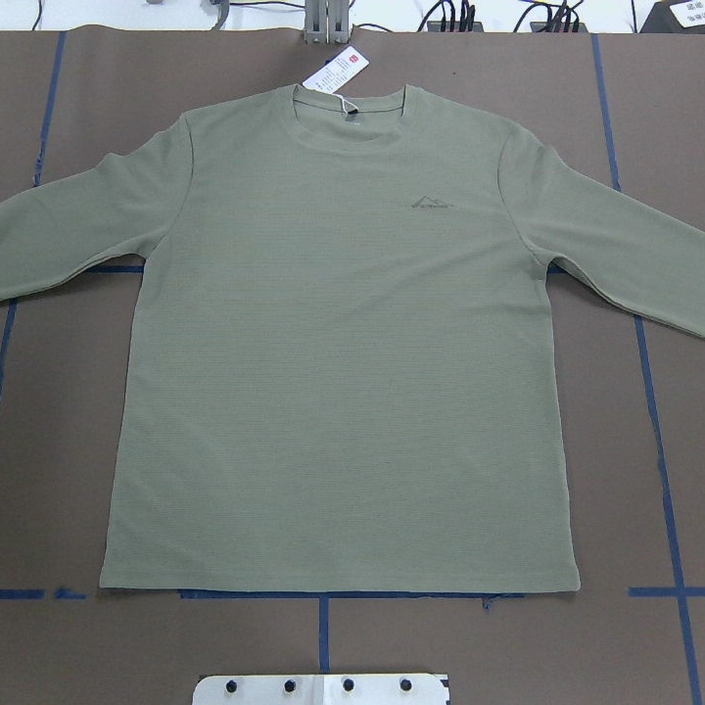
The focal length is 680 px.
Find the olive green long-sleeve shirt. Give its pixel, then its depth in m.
(342, 367), 0.852 m
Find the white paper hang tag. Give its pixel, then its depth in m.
(339, 70), 1.016 m
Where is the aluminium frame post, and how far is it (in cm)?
(326, 21), 99.0 cm
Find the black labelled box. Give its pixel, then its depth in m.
(680, 17), 1.102 m
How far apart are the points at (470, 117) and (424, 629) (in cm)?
68.5
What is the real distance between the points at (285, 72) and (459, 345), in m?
0.493
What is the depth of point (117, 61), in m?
1.020
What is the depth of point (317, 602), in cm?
75.5
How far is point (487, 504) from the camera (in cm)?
79.1
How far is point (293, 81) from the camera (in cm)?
100.6
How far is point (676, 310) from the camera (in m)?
0.880
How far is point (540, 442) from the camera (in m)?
0.815
